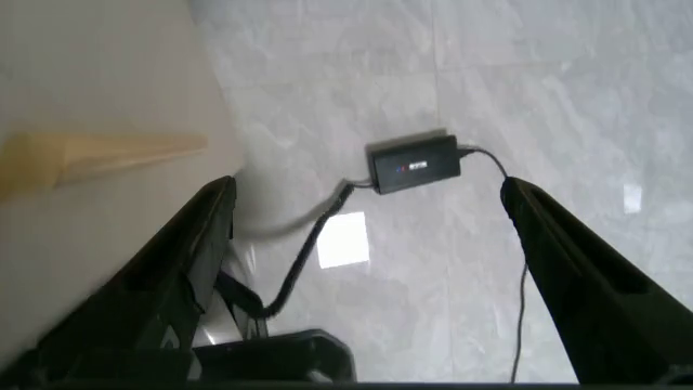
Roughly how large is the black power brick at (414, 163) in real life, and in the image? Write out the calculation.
Real size ≈ 21.3 cm
Edge pixels: (371, 174), (458, 153)
Size in pixels = √((458 - 371)² + (174 - 153)²) = 89 px
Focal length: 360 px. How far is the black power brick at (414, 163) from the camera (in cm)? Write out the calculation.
Depth = focal length · real size / size in pixels = 360 · 21.3 / 89 = 86.2 cm
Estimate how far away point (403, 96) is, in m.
0.829
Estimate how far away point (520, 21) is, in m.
0.848
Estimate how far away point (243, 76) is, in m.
0.757
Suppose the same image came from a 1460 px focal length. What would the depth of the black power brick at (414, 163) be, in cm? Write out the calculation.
Depth = focal length · real size / size in pixels = 1460 · 21.3 / 89 = 349.4 cm
